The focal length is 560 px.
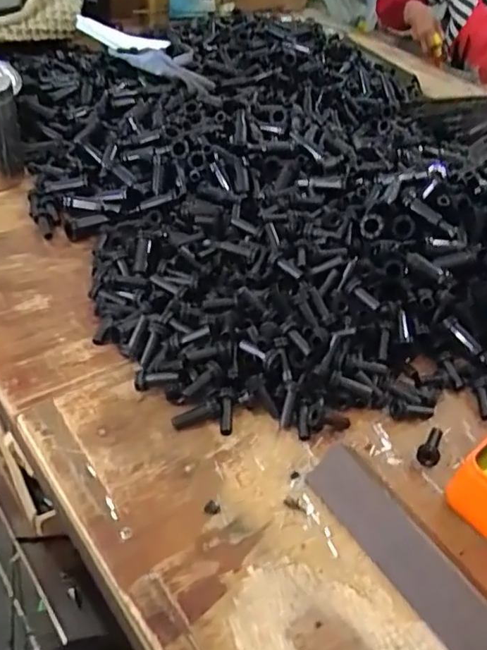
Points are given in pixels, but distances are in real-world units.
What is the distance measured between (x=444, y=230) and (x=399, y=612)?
373mm

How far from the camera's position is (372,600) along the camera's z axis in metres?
0.376

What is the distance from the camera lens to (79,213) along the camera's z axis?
2.054ft

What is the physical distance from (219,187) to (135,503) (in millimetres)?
354

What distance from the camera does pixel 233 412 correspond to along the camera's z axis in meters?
0.463

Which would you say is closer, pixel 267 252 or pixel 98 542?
pixel 98 542

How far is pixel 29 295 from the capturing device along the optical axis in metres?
0.539

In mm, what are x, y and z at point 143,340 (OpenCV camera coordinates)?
(-88, 13, 495)

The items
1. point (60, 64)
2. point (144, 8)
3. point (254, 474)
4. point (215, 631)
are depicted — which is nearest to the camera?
point (215, 631)

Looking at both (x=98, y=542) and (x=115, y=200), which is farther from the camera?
(x=115, y=200)

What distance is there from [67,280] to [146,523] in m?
0.267

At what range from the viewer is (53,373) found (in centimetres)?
47.6

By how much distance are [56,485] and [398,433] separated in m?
0.277

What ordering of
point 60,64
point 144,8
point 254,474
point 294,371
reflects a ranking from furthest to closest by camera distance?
point 144,8 → point 60,64 → point 294,371 → point 254,474

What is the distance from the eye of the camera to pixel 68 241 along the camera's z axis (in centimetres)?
60.6

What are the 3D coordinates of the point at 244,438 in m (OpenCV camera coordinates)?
(0.002, 0.091, 0.454)

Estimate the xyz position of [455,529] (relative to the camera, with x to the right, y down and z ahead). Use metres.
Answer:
(0.159, 0.152, 0.419)

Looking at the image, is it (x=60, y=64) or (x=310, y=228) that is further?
(x=60, y=64)

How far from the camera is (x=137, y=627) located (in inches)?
13.80

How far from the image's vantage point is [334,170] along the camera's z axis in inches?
25.06

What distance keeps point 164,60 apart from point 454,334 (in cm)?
64.6

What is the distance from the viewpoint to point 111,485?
0.410 m

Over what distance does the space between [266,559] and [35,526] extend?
655mm
